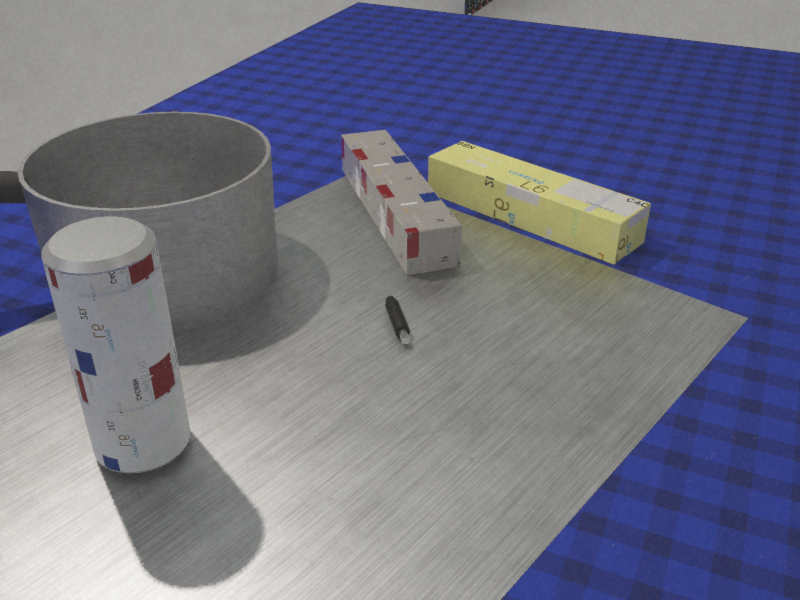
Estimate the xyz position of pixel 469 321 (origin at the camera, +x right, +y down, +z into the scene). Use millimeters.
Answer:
(48, 15, 580)

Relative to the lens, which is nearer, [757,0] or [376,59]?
[376,59]

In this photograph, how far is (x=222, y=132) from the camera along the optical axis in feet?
2.134

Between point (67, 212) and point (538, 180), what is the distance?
365 mm

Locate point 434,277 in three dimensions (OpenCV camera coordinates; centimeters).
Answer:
(2.6, -1.7, 62.9)

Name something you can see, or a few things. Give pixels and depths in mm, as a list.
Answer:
- can (119, 341): 406 mm
- box (401, 203): 651 mm

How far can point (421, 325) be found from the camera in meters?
0.576

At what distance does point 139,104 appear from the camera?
2666 millimetres

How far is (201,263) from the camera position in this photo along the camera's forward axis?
0.550m

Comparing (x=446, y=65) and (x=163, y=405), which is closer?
(x=163, y=405)

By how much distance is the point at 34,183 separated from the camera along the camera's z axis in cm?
58.7

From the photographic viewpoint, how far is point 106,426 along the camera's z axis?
0.434 metres

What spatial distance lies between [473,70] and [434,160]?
1.187 ft

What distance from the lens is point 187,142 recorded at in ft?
2.179

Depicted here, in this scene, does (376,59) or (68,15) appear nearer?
(376,59)

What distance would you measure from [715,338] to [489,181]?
0.228 m

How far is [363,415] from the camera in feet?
1.632

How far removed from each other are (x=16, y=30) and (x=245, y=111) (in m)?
2.951
